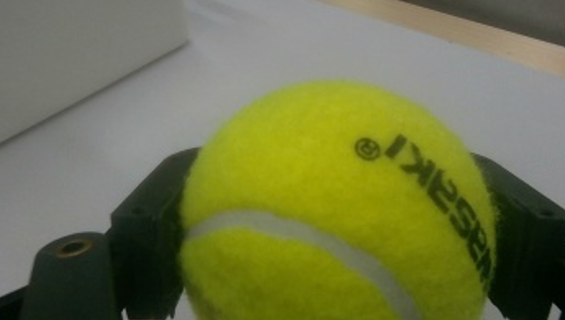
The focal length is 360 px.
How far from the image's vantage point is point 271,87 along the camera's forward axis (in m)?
0.283

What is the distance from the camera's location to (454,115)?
25.3 cm

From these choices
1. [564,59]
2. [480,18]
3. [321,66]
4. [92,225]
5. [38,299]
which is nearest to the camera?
[38,299]

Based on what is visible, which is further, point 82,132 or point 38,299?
point 82,132

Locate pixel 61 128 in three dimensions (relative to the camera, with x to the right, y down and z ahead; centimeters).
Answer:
(-15.8, -2.2, 25.8)

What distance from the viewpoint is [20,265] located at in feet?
0.624

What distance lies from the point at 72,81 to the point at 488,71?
32.6 cm

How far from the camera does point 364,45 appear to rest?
0.321 m

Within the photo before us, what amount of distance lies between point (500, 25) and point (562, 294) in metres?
1.965

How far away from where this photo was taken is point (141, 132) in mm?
253

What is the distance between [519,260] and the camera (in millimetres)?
67

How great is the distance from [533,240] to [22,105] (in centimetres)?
29.0

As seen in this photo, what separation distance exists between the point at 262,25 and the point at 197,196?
1.048ft

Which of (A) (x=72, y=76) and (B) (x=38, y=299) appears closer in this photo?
(B) (x=38, y=299)

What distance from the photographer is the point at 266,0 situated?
392 millimetres

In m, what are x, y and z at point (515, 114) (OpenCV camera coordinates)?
(0.169, -0.033, 0.251)

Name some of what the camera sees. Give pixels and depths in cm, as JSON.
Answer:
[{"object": "ball", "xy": [331, 220], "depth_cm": 5.2}]

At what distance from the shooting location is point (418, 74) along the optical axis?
0.288 meters
